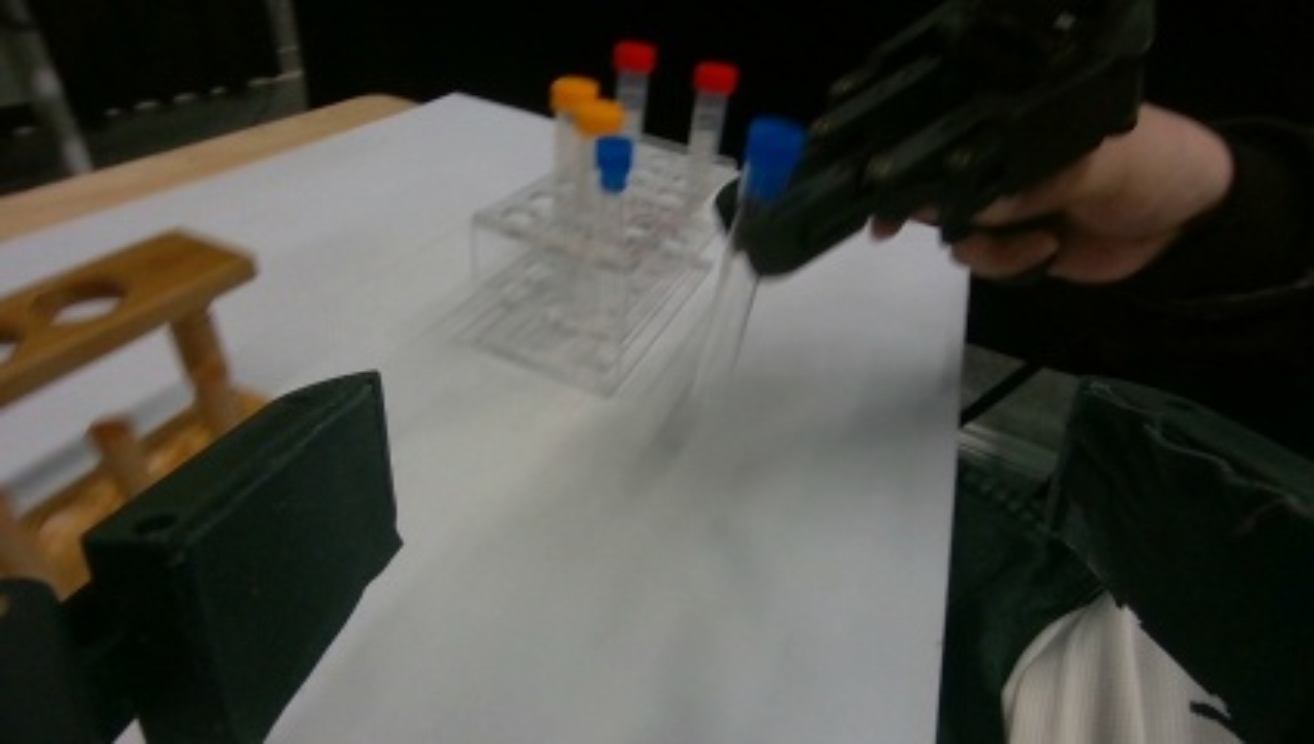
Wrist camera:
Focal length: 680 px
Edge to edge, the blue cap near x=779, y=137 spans 15 mm.
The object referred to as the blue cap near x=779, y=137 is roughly 24 mm long.
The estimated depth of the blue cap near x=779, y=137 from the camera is 200 mm.
